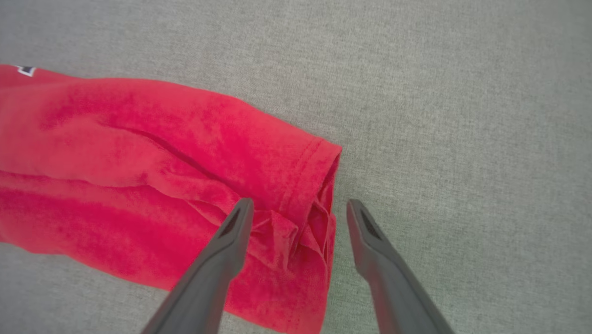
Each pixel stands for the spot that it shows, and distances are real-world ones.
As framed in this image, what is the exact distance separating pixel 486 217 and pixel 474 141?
0.166 ft

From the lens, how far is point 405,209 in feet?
0.487

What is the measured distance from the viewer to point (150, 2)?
191 millimetres

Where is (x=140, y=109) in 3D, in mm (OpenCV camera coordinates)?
(-91, -34, 139)

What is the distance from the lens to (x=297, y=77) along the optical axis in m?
0.172

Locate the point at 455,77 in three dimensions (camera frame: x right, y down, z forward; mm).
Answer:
(117, -66, 173)

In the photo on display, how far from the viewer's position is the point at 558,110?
16.7 cm

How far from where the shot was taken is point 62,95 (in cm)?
14.0

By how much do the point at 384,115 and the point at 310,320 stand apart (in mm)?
135

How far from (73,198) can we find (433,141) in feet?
0.762

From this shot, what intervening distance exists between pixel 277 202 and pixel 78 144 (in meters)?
0.121

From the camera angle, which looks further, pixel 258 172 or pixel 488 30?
pixel 488 30

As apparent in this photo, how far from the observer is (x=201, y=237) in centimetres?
13.8

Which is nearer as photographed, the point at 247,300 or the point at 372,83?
the point at 247,300

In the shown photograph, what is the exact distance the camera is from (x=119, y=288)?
0.482 ft

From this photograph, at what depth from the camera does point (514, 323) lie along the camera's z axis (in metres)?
0.134

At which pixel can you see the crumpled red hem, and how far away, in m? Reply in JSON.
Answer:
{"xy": [321, 183], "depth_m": 0.126}
